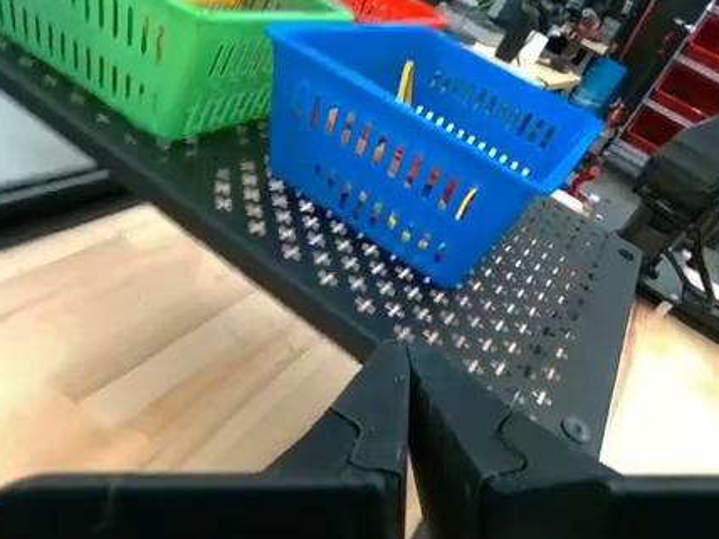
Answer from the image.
**Question:** Compare the depth of the surface at (491, 168) and the surface at (494, 17); which is closer to the camera? Use a full sentence.
**Answer:** Comparing the surface at (491, 168) with the surface at (494, 17), the nearer to the camera is the surface at (491, 168).

**Question:** Answer this for the image: the surface at (278, 89) closer to the camera than the surface at (88, 245)? Reply YES or NO.
**Answer:** YES

**Question:** Assess if the surface at (454, 17) is at a larger distance from the camera than the surface at (157, 153). Reply YES or NO.
**Answer:** YES

